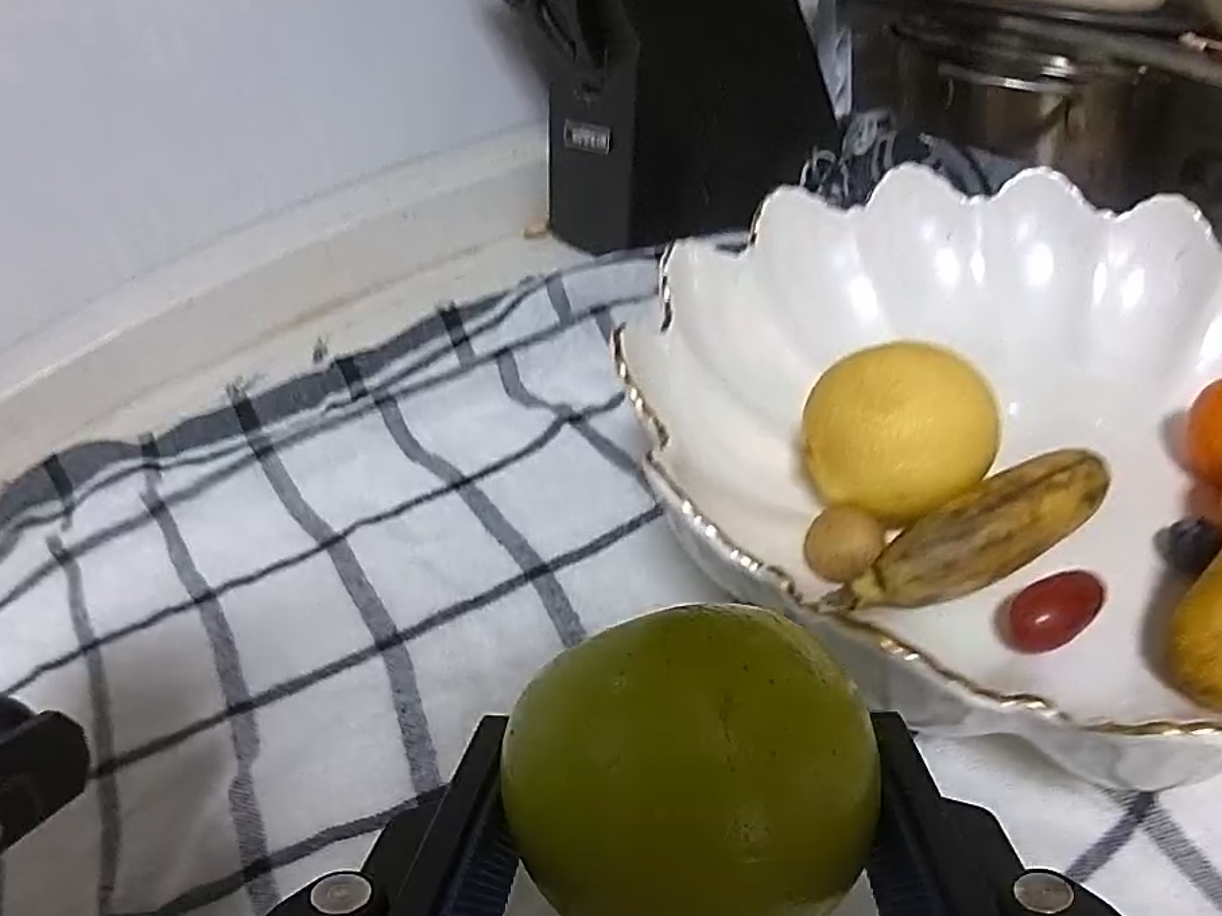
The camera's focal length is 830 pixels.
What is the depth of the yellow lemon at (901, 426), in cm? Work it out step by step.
Real span ≈ 6.1 cm
Opposite edges: (804, 475), (988, 384)
Span in pixels = √((988 - 804)² + (475 - 384)²) = 205 px
Depth = focal length · real span / span in pixels = 830 · 6.1 / 205 = 24.7 cm
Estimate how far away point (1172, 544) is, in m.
0.23
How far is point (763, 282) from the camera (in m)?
0.30
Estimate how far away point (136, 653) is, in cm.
24.8
